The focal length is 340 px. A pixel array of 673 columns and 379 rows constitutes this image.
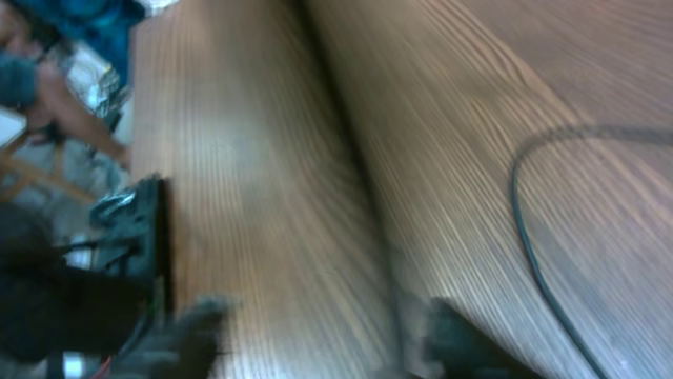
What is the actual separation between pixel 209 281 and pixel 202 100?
0.242 m

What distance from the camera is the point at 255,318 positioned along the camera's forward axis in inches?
10.70

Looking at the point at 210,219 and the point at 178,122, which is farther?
the point at 178,122

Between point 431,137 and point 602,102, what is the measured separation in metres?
0.122

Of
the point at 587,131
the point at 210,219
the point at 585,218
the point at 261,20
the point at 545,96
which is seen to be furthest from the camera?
the point at 261,20

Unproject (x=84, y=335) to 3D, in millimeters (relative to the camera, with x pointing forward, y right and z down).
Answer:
(224, -165, 98)

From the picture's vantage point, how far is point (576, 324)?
19.5cm

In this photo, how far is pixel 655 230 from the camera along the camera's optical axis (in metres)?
0.202

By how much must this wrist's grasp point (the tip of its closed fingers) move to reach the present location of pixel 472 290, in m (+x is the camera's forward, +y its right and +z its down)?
(0.129, 0.091, 0.032)

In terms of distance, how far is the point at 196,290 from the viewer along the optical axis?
0.305 meters

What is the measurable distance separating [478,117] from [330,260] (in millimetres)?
167

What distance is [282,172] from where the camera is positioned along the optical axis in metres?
0.330

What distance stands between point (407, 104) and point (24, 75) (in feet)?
5.608

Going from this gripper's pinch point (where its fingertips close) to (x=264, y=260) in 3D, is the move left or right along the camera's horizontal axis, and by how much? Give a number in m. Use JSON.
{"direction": "left", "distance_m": 0.059}

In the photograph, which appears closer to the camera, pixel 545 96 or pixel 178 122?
pixel 545 96

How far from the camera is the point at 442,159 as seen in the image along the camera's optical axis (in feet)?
0.899

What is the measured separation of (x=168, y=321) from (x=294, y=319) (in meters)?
0.118

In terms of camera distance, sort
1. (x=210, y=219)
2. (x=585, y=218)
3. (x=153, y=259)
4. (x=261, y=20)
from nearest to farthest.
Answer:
1. (x=585, y=218)
2. (x=153, y=259)
3. (x=210, y=219)
4. (x=261, y=20)

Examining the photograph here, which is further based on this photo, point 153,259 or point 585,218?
point 153,259

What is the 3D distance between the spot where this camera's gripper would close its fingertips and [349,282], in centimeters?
16.6

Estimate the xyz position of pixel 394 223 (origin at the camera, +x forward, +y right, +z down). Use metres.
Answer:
(0.265, 0.047, 0.028)

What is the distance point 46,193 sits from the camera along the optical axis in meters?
1.767

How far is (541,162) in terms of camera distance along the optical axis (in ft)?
0.802

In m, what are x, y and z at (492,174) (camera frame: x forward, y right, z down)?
(0.253, 0.118, -0.010)

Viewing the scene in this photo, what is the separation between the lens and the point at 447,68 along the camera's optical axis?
314 mm

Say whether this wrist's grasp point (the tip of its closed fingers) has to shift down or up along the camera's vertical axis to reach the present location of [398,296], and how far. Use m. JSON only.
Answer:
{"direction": "down", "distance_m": 0.041}

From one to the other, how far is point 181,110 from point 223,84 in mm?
66
